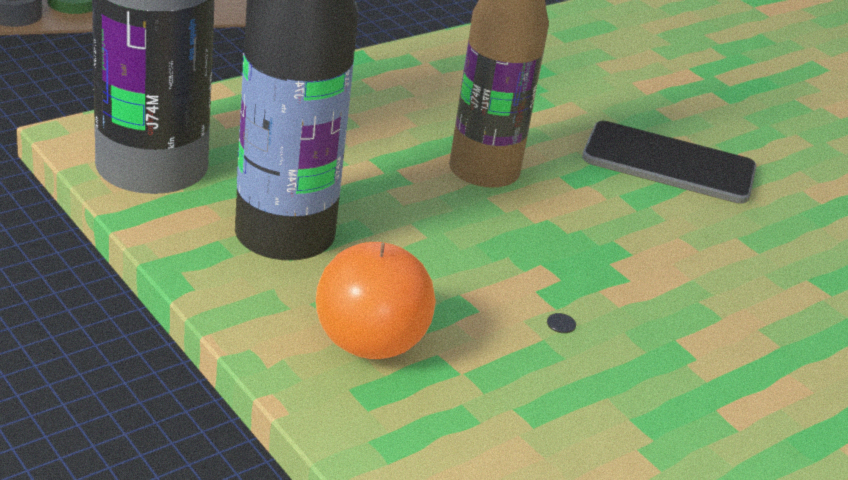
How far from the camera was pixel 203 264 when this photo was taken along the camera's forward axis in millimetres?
995

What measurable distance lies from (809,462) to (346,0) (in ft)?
1.412

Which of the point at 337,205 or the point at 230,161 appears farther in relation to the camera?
the point at 230,161

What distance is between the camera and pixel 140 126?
3.362ft

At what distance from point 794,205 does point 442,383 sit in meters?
0.403

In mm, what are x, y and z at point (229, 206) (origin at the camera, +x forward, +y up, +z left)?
(1059, 26, 149)

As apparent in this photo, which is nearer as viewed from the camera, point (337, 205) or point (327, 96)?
point (327, 96)

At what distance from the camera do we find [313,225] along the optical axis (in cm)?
100.1

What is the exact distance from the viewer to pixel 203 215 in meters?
1.045

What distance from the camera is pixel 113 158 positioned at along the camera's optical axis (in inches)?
41.29

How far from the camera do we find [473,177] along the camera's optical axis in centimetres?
112.3

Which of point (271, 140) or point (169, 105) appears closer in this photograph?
point (271, 140)

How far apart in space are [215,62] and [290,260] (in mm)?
1781

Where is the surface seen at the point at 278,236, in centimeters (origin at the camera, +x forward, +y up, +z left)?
(99.9, 0.3, 10.5)

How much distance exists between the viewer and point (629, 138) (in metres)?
1.202

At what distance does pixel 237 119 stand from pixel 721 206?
0.411 m

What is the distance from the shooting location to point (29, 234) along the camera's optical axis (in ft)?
7.213
